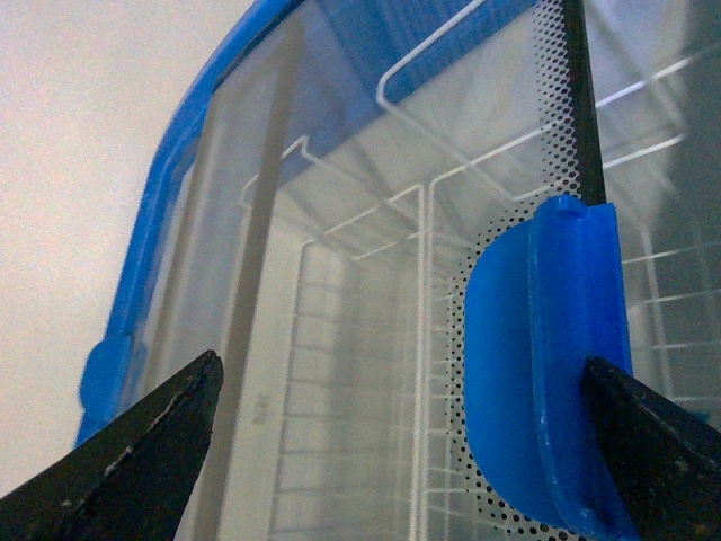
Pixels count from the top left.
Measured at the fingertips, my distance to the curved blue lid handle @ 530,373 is 3.1 centimeters.
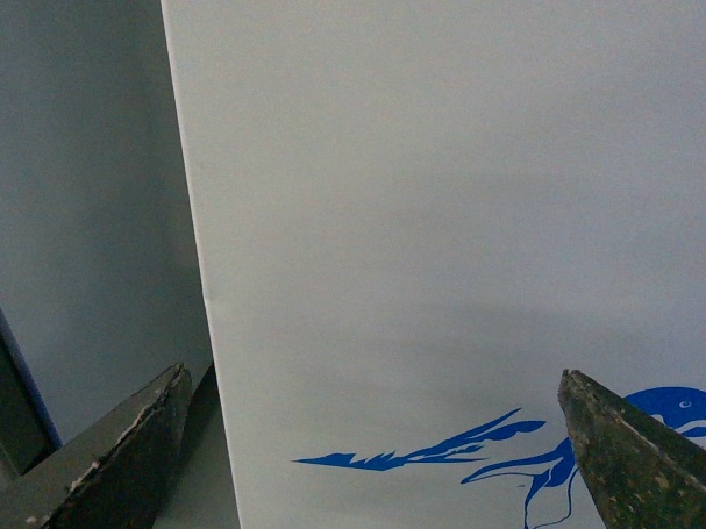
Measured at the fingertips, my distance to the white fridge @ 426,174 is 8.0 centimeters.
